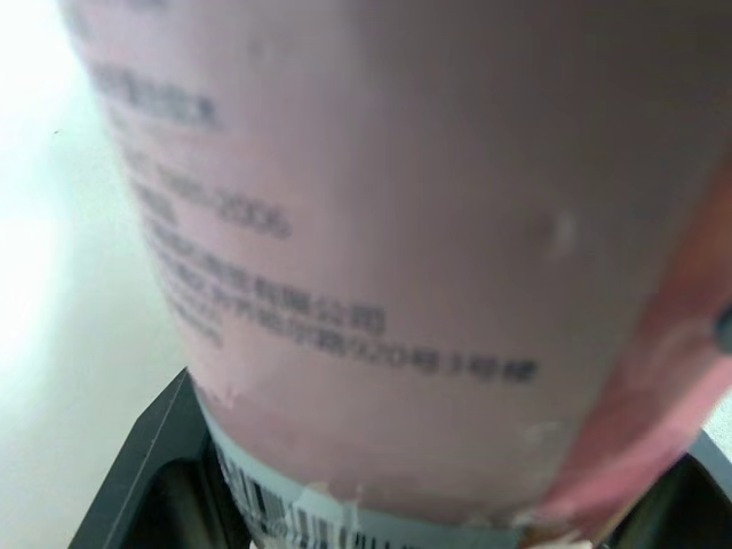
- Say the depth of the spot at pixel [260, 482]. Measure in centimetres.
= 6.1
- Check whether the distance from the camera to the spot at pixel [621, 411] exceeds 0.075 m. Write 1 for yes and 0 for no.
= 0
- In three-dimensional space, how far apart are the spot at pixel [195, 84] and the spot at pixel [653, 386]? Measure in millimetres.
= 61
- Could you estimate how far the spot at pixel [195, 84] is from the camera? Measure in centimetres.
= 4.3
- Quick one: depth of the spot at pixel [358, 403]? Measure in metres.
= 0.052
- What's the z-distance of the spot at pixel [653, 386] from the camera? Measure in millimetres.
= 53
